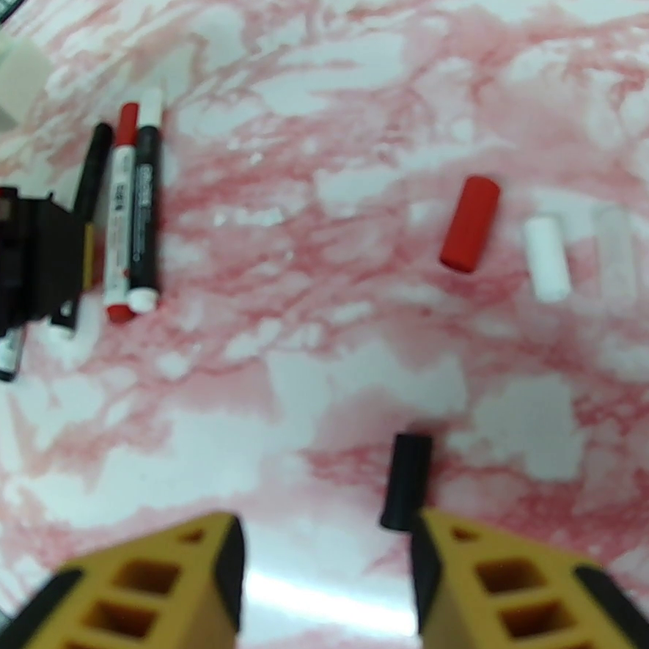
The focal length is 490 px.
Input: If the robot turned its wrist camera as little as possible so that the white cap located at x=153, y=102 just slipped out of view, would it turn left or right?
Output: Right.
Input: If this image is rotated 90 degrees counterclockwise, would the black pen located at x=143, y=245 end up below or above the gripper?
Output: Below.
